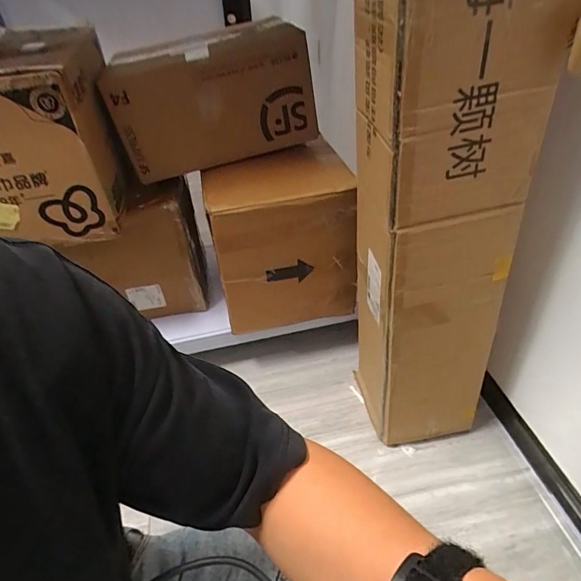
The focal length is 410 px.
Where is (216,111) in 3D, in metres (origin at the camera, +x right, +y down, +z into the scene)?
(-0.147, -0.356, 0.822)

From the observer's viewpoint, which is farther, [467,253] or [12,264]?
[467,253]

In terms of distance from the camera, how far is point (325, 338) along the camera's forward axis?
1135 mm

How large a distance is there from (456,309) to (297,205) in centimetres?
34.4

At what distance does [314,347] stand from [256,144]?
54.9cm

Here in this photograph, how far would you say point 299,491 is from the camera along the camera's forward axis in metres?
0.281

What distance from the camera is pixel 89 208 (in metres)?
0.732

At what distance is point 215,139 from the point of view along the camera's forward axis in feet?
2.776

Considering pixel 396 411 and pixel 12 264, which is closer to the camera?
pixel 12 264

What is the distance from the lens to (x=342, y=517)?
10.27 inches

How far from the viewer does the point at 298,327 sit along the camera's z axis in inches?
40.28

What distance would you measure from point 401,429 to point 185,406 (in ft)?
2.216

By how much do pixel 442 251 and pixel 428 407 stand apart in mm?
351

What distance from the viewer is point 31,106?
24.48 inches

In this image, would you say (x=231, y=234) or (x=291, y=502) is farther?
(x=231, y=234)

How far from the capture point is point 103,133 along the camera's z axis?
2.477 feet

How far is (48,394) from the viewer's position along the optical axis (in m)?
0.213

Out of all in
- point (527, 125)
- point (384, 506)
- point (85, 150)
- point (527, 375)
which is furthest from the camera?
point (527, 375)

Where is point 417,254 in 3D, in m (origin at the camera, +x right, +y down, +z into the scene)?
(0.178, -0.051, 0.579)

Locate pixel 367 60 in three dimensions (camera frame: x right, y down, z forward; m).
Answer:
(0.104, -0.309, 0.556)

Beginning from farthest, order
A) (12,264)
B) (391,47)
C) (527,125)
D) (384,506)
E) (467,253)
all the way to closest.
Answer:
1. (467,253)
2. (527,125)
3. (391,47)
4. (384,506)
5. (12,264)

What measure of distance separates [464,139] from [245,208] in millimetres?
413

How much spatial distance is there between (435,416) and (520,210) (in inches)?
17.08
